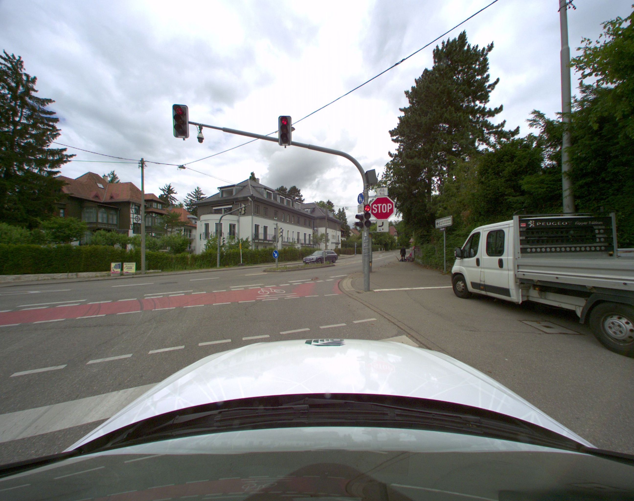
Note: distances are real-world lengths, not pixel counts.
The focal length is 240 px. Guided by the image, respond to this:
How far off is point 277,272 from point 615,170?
50.1 ft

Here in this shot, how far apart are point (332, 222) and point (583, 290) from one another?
60.5 m

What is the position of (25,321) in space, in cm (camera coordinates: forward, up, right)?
(536, -162, -669)

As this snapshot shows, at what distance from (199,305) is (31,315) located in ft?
13.0

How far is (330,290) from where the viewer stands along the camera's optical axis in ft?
29.8

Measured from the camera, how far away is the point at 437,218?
52.9ft

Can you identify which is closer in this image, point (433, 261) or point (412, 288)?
point (412, 288)

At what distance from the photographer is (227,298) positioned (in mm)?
7678

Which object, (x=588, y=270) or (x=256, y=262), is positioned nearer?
(x=588, y=270)

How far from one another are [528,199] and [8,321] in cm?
1479

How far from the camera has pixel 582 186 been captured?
660cm

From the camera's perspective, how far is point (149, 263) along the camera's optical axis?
22102 millimetres

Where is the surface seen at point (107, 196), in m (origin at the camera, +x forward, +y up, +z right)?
(43.76, 9.64, -39.38)

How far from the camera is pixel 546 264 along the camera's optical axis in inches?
171

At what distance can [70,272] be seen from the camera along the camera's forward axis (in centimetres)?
1920

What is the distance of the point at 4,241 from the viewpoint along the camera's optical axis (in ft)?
70.0

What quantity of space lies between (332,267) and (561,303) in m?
16.0

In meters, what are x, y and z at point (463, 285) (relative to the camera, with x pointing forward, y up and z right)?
(7.24, -1.10, 4.34)

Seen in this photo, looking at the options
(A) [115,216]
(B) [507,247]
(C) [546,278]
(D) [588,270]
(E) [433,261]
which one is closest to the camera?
(D) [588,270]

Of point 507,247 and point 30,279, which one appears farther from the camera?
point 30,279

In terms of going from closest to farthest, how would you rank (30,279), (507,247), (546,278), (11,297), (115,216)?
(546,278) < (507,247) < (11,297) < (30,279) < (115,216)

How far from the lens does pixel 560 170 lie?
7183 millimetres

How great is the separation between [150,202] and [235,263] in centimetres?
3057
